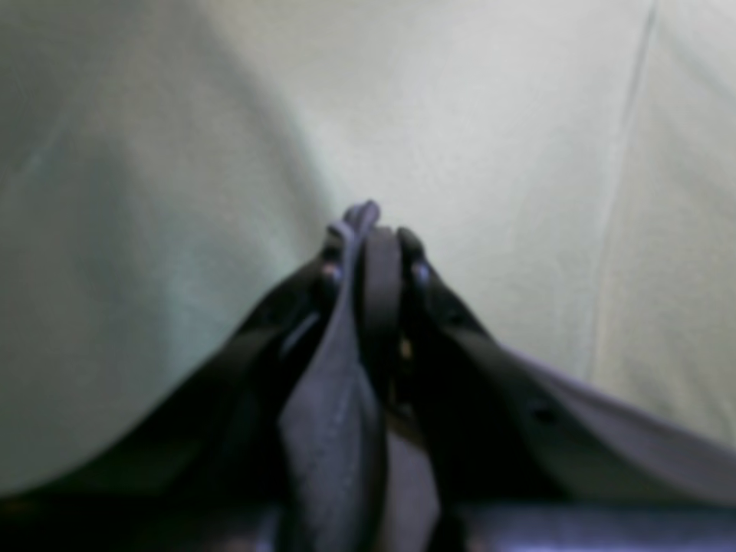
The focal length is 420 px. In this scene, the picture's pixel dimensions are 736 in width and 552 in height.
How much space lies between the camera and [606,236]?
0.21m

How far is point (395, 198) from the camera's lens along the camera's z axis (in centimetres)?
19.1

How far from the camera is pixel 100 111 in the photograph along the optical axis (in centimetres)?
17.8

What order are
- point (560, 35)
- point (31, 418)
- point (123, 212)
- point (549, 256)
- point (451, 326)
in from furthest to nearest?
point (560, 35)
point (549, 256)
point (123, 212)
point (31, 418)
point (451, 326)

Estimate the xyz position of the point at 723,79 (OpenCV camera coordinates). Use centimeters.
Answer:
(22.0, -12.2, 25.8)

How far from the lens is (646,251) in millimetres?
208

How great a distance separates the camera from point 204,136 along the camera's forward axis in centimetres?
18.3

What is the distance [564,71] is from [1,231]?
28.0 cm

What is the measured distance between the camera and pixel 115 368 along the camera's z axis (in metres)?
0.15

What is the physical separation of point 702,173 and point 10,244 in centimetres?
33.3

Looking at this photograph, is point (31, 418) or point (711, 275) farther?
point (711, 275)

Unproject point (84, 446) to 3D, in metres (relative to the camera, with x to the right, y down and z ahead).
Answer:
(-0.098, 0.059, 0.140)

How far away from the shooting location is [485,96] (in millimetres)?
219

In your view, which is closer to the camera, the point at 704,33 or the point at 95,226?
the point at 95,226

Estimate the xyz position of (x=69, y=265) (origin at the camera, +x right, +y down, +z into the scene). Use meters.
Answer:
(-0.114, -0.004, 0.157)

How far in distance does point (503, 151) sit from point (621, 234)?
72mm

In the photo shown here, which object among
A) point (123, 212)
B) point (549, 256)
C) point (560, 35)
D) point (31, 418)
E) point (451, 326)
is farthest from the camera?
point (560, 35)

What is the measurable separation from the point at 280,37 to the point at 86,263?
14.0 centimetres

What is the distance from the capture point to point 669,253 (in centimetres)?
21.0

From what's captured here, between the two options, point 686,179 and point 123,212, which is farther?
point 686,179

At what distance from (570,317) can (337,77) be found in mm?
158

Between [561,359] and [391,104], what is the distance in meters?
0.14

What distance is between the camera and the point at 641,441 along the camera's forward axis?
16.9 cm
